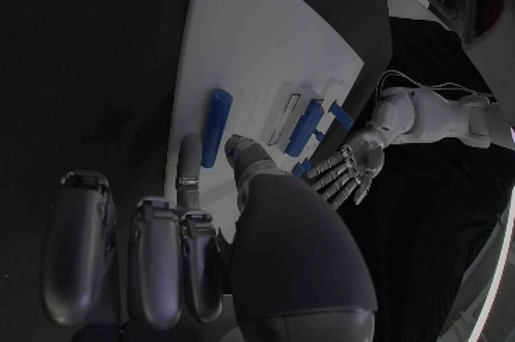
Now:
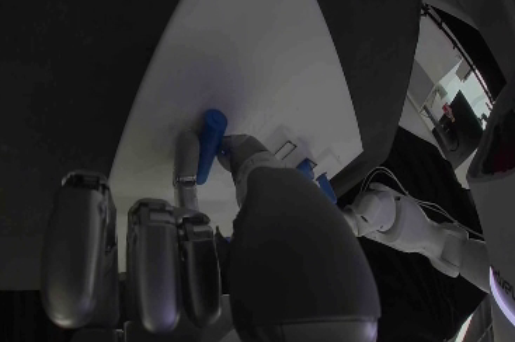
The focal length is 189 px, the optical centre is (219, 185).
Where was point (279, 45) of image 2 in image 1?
[257, 30]
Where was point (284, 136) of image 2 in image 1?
[288, 92]
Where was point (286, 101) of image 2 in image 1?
[278, 66]
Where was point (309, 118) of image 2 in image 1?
[302, 67]
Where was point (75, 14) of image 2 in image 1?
[101, 99]
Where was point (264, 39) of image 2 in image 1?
[244, 34]
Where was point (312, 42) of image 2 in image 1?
[282, 11]
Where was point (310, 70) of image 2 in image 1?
[289, 32]
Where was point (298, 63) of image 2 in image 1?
[277, 33]
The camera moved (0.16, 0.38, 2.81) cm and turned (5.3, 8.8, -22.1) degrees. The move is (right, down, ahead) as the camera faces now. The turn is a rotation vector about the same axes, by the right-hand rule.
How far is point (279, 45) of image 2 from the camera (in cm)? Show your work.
Match in image 1: (257, 30)
Lens distortion: too large to triangulate
Estimated depth ≈ 9.7 cm
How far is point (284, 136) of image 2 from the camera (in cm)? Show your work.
Match in image 1: (288, 92)
Lens distortion: too large to triangulate
Estimated depth ≈ 16.8 cm
